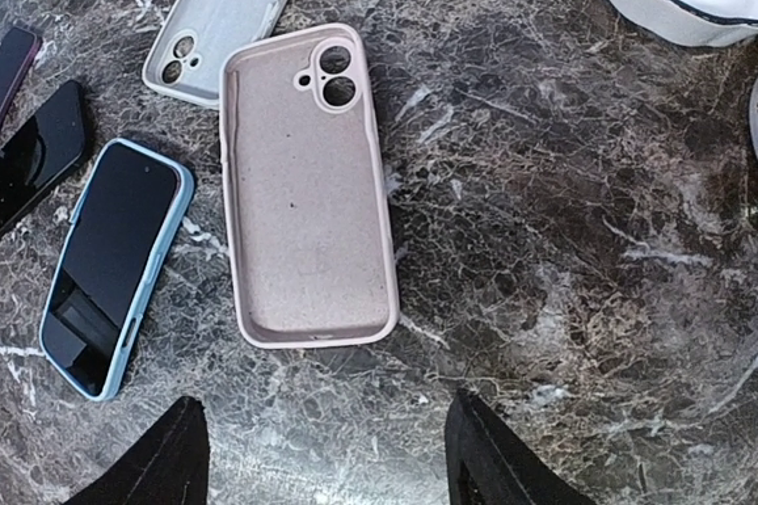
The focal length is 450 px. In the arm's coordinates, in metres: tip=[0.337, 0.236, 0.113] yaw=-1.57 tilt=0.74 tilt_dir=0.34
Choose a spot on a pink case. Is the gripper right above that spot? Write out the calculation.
Pink case: pixel (314, 269)
Where the gripper would land: (395, 363)
Gap right in the image ≈ -0.035 m
Gap up in the image ≈ 0.043 m
Image right, in the arm's axes = (cos(yaw), sin(yaw)) = (cos(-1.57), sin(-1.57)) = (0.001, -1.000)
Image up, in the arm's axes = (-sin(yaw), cos(yaw)) = (1.000, 0.001)
Move = gap right × image right + gap up × image up = -0.035 × (0.001, -1.000) + 0.043 × (1.000, 0.001) = (0.043, 0.035) m
Target = tip + move = (0.337, 0.236) + (0.043, 0.035) = (0.380, 0.271) m
Distance to move = √(0.043² + 0.035²) = 0.055 m
Lined up (within 0.02 m)? 0.055 ≥ 0.02, so no
